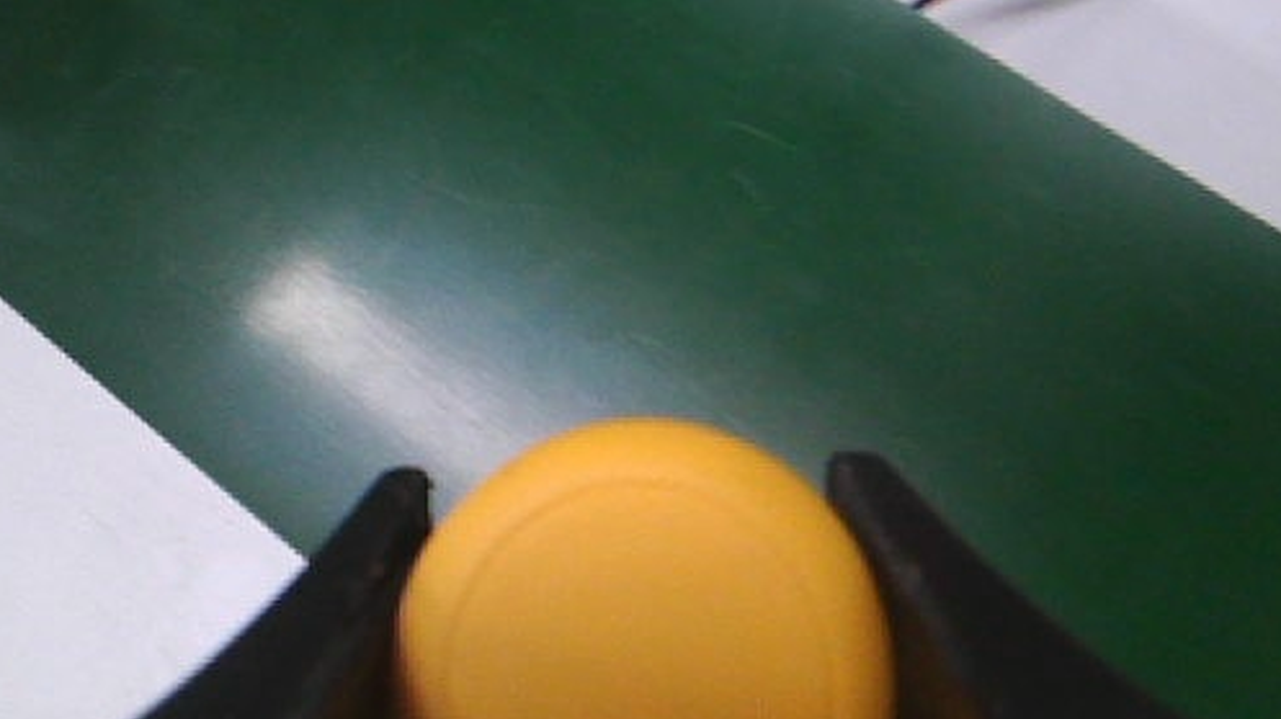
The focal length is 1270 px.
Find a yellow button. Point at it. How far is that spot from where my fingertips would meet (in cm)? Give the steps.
Where the fingertips would meet: at (655, 563), depth: about 11.7 cm
Yellow button: at (645, 676), depth: about 9.0 cm
Forward = object depth - fingertip depth = 9.0 - 11.7 = -2.7 cm
Right of the fingertips: about -0.1 cm
Down from the fingertips: about 0.1 cm
Distance = sqrt(forward^2 + right^2 + down^2) = sqrt((-2.7)^2 + (-0.1)^2 + 0.1^2) = 2.7 cm
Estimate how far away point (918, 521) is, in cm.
9.9
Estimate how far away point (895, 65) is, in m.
0.237
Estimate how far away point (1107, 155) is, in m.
0.228
